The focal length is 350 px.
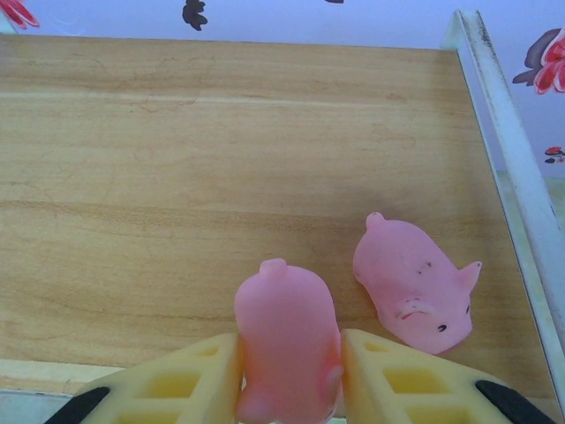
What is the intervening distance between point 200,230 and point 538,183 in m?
0.13

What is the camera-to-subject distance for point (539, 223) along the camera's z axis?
0.12 m

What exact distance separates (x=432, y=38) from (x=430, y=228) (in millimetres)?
357

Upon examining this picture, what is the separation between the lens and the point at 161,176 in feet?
0.53

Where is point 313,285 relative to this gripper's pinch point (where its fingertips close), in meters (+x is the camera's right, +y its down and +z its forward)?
(0.006, -0.017, 0.000)

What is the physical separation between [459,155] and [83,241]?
176 millimetres

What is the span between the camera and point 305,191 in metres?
0.16

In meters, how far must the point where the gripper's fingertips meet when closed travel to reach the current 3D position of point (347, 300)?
0.04

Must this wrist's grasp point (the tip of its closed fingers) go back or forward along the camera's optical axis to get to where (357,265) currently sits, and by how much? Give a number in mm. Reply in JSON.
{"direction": "forward", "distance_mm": 35}

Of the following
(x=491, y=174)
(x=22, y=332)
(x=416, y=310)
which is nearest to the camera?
(x=416, y=310)

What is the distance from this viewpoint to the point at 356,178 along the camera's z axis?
0.524 ft

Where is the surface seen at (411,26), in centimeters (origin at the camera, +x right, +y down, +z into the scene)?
(14.9, -21.7, 39.9)

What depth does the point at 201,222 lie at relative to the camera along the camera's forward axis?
0.15 metres

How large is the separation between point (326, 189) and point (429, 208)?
4.6cm

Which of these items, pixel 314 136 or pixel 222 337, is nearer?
pixel 222 337

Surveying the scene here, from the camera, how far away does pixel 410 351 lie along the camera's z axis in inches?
3.00

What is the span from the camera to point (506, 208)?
0.15 meters

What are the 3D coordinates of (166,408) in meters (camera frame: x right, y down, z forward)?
(-0.020, 0.033, 0.058)

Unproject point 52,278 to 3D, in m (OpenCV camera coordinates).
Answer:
(-0.093, 0.026, 0.136)

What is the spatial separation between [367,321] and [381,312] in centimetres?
1.1

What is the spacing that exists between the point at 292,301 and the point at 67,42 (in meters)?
0.23

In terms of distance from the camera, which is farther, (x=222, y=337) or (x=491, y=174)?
(x=491, y=174)

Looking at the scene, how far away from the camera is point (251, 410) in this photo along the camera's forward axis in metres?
0.09

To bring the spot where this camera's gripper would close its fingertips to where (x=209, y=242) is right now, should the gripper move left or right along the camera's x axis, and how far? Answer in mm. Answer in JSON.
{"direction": "left", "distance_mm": 33}

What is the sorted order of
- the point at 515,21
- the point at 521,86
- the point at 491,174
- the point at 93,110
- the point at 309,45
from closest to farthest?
the point at 491,174 → the point at 93,110 → the point at 309,45 → the point at 515,21 → the point at 521,86

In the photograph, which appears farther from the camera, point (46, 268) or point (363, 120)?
point (363, 120)

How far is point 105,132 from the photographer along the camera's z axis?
176mm
